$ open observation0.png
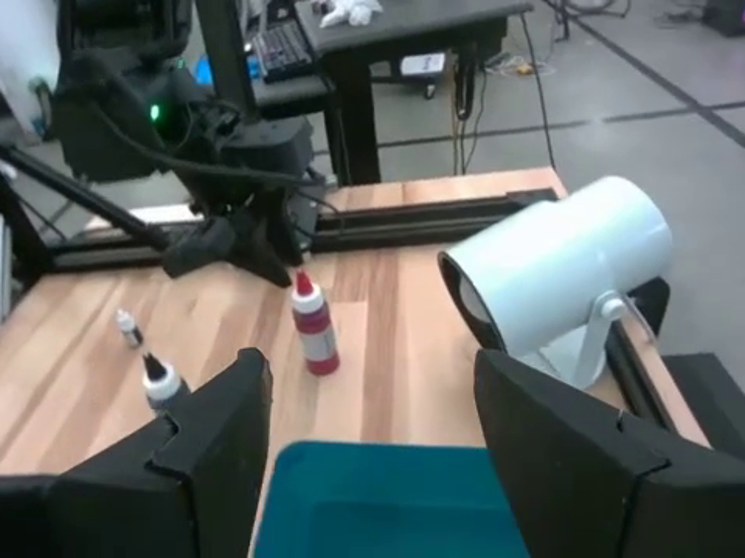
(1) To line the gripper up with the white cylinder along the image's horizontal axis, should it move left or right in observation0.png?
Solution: Right.
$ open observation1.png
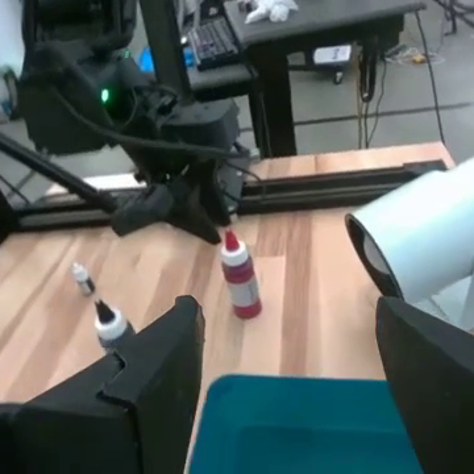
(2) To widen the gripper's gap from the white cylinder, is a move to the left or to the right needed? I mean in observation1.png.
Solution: Left.
